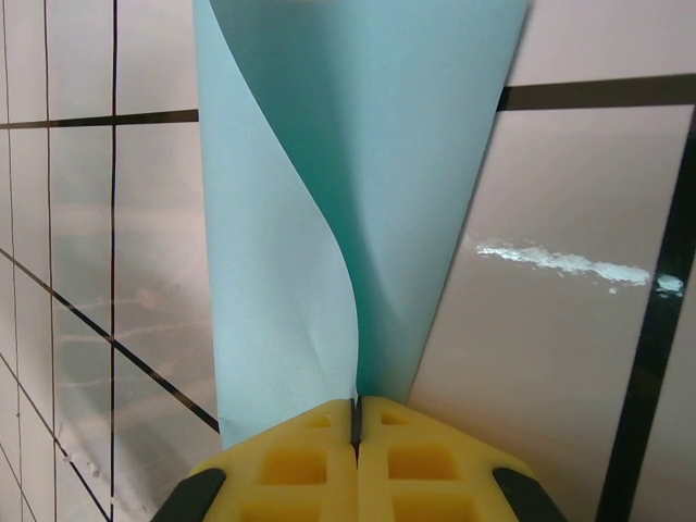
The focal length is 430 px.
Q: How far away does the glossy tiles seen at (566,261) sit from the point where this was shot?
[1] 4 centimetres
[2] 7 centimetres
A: 2
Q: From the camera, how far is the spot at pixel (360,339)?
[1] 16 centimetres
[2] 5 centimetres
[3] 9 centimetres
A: 3
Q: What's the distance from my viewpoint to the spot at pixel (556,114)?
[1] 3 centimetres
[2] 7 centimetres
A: 2
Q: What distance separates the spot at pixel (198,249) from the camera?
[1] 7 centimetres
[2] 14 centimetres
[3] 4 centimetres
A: 2
